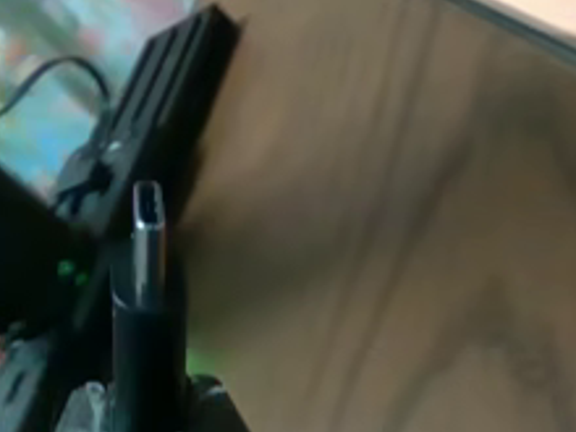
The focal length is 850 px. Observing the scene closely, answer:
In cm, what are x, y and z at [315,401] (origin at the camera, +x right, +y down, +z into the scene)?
(0.7, 5.8, 27.8)

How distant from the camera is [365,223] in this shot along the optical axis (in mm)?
318

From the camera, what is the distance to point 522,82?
31.3cm

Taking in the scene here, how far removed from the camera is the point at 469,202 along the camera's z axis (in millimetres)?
292

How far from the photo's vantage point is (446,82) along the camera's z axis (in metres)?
0.340

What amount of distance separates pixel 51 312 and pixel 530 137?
20.0 cm

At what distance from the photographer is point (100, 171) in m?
0.410

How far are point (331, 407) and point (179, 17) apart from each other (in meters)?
0.793

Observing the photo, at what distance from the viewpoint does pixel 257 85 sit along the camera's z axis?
436 millimetres

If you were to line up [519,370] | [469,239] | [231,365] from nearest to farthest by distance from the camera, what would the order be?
[519,370] → [469,239] → [231,365]

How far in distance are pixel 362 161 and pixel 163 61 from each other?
0.635 feet

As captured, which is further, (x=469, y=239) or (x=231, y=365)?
(x=231, y=365)

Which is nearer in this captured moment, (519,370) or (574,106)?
(519,370)

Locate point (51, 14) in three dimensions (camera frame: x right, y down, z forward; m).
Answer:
(-0.303, -0.260, 1.048)

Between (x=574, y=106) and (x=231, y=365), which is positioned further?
(x=231, y=365)

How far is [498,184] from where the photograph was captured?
0.290 metres

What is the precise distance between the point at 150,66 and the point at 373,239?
9.31 inches

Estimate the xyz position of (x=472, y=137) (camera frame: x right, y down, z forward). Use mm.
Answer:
(62, -28, 310)

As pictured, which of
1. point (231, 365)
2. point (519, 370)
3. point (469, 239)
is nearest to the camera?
point (519, 370)

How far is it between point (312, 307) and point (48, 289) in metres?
0.119

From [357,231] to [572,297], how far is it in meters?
0.088

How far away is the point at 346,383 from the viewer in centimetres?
27.5

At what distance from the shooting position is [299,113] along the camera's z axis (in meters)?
0.393
